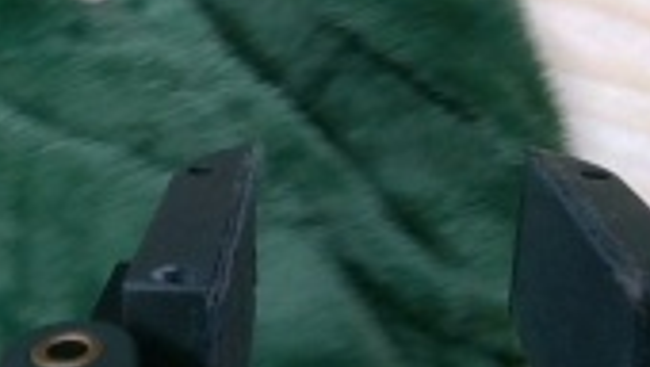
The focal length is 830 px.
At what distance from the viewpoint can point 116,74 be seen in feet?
0.50

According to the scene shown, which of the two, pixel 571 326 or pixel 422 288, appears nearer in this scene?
pixel 571 326

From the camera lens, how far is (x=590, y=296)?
0.264 ft

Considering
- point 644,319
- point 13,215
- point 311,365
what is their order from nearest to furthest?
1. point 644,319
2. point 311,365
3. point 13,215

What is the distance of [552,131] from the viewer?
18.9 cm

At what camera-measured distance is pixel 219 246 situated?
75 millimetres

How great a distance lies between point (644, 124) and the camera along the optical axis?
19.7 centimetres

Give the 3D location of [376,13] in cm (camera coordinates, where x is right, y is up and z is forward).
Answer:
(1.1, 3.7, 17.9)

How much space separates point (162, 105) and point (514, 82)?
0.267ft

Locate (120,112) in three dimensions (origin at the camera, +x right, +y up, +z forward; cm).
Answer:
(-3.7, 1.3, 14.8)

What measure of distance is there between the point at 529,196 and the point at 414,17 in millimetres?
91

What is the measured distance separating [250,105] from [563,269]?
83 millimetres

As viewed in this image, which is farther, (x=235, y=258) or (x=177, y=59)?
(x=177, y=59)

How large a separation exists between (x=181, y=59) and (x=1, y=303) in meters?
0.06

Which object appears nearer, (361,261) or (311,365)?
(311,365)

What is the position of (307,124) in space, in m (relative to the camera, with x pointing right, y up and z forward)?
(-0.003, 0.012, 0.163)

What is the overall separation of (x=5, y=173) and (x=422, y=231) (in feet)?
0.27

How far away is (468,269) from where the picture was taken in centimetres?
17.1

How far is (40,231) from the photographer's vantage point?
14.1cm

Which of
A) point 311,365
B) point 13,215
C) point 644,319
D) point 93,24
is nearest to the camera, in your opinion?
point 644,319

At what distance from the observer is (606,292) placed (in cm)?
7.7

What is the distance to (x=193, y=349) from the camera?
6.9 cm
